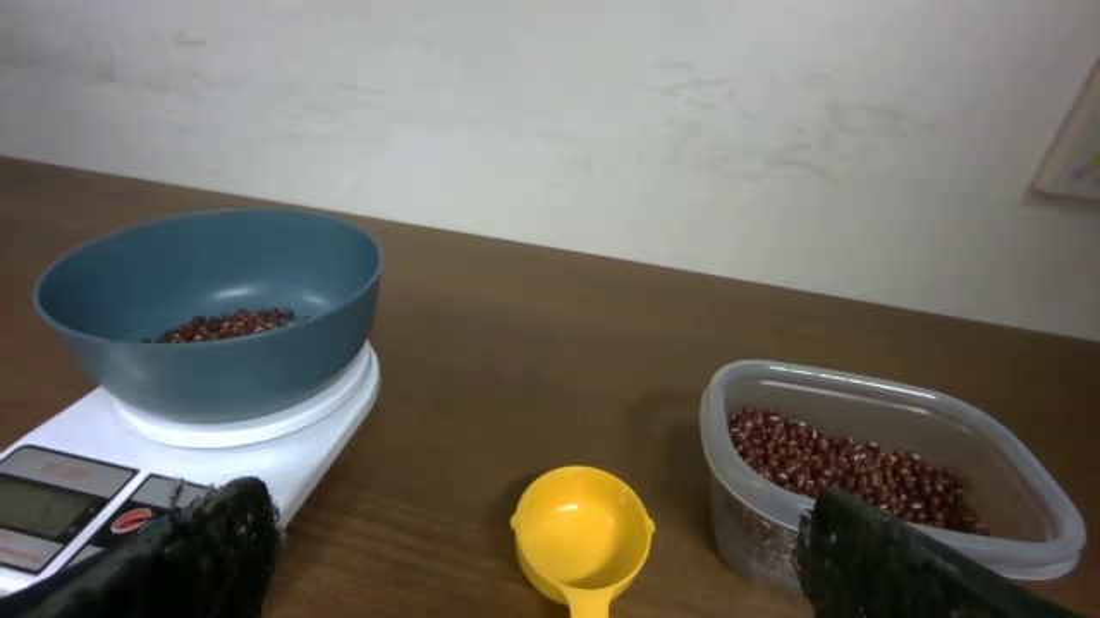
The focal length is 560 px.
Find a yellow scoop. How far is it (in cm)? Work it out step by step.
Pixel: (581, 524)
Endpoints: (522, 496), (635, 576)
Span in pixels = sqrt((635 - 522)**2 + (576 - 496)**2) = 138 px
Actual span ~ 6.7 cm
Distance from the camera = focal length * actual span / span in pixels = 560 * 6.7 / 138 = 27.2 cm
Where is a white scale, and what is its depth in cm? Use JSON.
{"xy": [93, 471], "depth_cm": 27.7}
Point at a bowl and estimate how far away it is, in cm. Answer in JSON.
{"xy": [219, 263], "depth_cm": 37.1}
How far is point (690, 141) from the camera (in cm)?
55.6
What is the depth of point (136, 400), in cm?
26.9
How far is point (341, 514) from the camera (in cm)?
29.5
